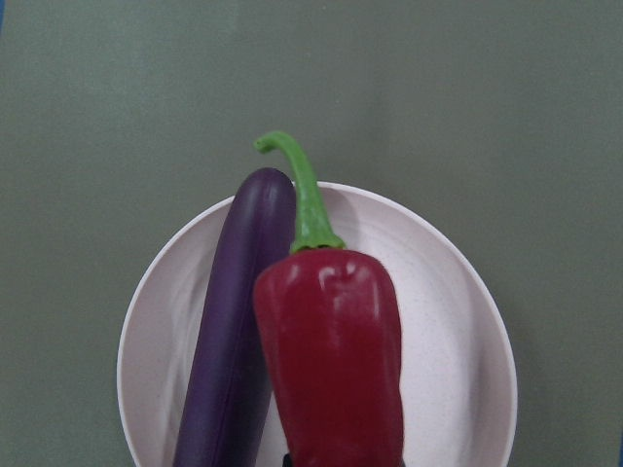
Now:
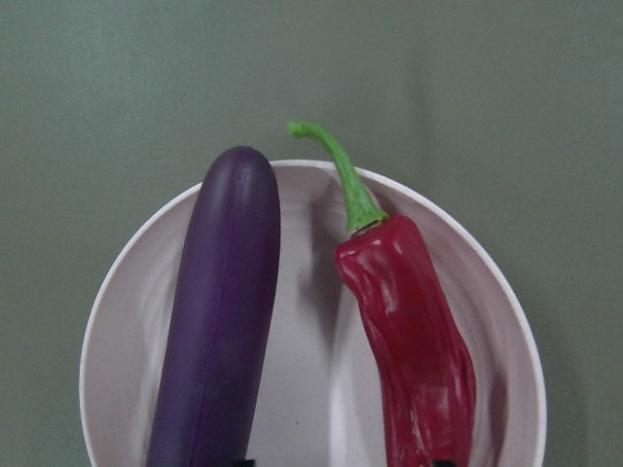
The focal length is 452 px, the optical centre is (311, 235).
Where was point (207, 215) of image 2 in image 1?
[239, 227]
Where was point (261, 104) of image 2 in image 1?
[282, 126]
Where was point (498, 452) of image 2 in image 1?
[477, 435]
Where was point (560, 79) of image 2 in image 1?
[543, 117]
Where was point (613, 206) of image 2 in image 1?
[584, 229]
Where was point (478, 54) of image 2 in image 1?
[474, 92]
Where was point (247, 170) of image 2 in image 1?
[274, 189]
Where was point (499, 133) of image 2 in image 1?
[489, 162]
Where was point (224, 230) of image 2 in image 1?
[253, 240]
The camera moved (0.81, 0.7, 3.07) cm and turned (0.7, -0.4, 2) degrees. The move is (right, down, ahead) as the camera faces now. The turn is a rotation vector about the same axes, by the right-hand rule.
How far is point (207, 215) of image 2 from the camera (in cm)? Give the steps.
In image 1: (239, 227)
Lens distortion: small
Corrected for the turn = (239, 227) rotated by (-0.7, 0.4, -2) degrees = (242, 235)
Disparity in x = 242 - 207 = 35 px
Pixels from centre = 242 - 311 = -69 px
Depth = (focal length × move right - pixels from centre × move ahead) / disparity = (452 × 0.81 - (-69) × 3.07) / 35 = (366.12 - (-211.83)) / 35 = 577.95 / 35 = 16.5 cm
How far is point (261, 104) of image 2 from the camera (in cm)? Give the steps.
In image 1: (282, 126)
Lens distortion: small
Corrected for the turn = (282, 126) rotated by (-0.7, 0.4, -2) degrees = (282, 133)
Disparity in y = 133 - 104 = 29 px
Pixels from centre = 133 - 235 = -102 px
Depth = (focal length × move down - pixels from centre × move ahead) / disparity = (452 × 0.7 - (-102) × 3.07) / 29 = (316.4 - (-313.14)) / 29 = 629.54 / 29 = 21.7 cm
